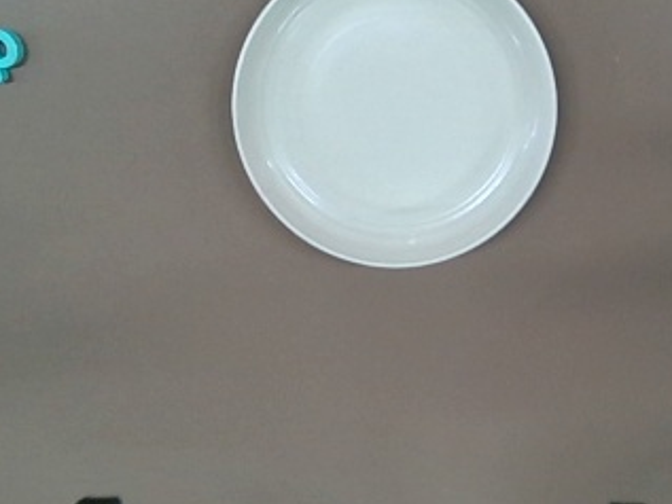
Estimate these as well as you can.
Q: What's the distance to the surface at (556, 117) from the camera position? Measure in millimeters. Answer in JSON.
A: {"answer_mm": 510}
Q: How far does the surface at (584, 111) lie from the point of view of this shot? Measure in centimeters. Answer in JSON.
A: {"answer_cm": 50.7}
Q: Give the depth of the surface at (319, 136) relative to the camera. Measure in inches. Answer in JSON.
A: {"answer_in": 20.7}
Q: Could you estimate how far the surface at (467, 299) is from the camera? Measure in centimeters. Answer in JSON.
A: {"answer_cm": 55.8}
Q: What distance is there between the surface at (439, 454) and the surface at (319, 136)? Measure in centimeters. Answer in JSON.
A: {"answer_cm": 24.9}
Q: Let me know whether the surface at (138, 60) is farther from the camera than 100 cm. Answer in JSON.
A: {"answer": false}
